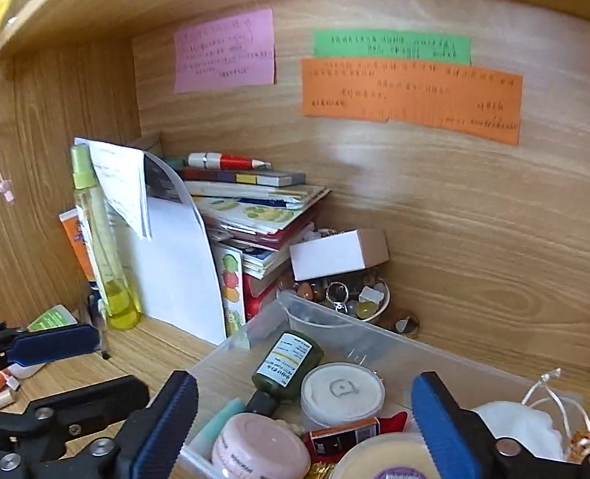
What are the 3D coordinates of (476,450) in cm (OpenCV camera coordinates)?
(4.5, 5.0, 6.4)

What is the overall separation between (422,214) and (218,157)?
8.61 inches

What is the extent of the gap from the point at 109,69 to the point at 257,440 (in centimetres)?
47.0

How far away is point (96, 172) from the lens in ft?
0.997

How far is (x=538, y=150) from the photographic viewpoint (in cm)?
23.8

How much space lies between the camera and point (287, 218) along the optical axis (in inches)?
11.37

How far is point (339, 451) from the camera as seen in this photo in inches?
8.18

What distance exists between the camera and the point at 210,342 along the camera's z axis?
0.348 meters

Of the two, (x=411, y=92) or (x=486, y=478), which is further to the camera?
(x=411, y=92)

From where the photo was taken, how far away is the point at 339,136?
0.332 meters

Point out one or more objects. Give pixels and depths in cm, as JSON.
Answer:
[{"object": "white box", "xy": [339, 250], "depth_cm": 29.6}, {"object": "pink jar", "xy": [261, 454], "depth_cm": 16.9}, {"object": "white pouch", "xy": [521, 427], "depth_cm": 13.9}, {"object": "red-and-white pen", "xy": [225, 161], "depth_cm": 36.0}, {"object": "small red box", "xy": [341, 434], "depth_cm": 20.4}]

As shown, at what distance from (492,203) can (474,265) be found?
6.6cm

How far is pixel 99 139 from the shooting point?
397 mm

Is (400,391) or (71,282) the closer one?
(400,391)

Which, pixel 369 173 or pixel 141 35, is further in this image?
pixel 141 35

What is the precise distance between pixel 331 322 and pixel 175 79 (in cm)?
35.3

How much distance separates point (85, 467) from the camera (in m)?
0.055

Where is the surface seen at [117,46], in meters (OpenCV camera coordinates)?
(-0.244, -0.279, 0.379)
